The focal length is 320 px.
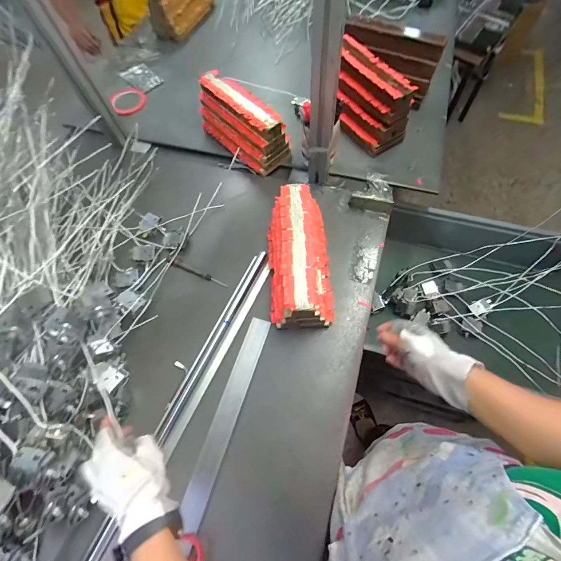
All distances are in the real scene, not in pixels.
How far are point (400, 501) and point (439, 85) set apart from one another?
0.922 meters

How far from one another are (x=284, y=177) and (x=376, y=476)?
2.063 feet

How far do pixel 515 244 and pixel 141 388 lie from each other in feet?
2.918

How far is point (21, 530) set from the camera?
16.81 inches

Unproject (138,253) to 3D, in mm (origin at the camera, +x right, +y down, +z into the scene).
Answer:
(-294, -57, 664)

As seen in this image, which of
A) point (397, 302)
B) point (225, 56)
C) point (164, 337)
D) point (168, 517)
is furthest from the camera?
point (225, 56)

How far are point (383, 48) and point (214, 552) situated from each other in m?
1.067

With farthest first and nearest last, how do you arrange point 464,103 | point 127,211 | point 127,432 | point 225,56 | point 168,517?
point 464,103
point 225,56
point 127,211
point 127,432
point 168,517

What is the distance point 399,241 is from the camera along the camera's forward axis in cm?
93.8

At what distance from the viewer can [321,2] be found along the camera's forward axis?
421 mm

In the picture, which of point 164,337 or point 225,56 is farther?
point 225,56

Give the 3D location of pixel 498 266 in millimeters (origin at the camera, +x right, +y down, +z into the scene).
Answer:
(562, -37, 826)

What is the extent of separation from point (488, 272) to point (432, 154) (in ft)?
1.078

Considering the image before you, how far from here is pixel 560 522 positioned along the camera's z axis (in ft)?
0.701

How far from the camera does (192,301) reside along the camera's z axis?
2.121 feet

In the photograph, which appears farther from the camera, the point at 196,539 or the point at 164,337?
the point at 164,337

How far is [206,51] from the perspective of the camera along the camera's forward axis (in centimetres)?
102.4

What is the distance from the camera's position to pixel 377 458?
1.615ft

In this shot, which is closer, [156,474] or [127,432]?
[156,474]

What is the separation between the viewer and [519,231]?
751 mm

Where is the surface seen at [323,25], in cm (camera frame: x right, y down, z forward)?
(5.9, -35.4, 44.3)

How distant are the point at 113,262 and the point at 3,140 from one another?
0.258 m

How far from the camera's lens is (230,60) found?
3.362 ft
